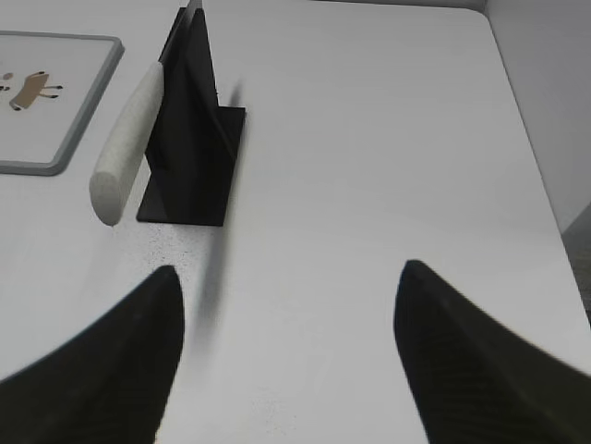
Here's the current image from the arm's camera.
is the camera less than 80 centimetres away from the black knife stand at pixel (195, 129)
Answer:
yes
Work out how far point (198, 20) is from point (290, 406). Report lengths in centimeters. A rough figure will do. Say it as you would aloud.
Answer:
thirty-two centimetres
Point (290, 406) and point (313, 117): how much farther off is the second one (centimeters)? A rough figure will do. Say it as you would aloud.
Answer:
eighteen centimetres
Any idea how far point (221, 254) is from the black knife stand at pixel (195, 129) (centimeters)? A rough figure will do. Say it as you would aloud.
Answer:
eleven centimetres
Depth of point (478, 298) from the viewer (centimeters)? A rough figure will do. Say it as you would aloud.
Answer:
thirty-seven centimetres
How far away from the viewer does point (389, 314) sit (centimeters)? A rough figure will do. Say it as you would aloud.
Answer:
thirty-six centimetres
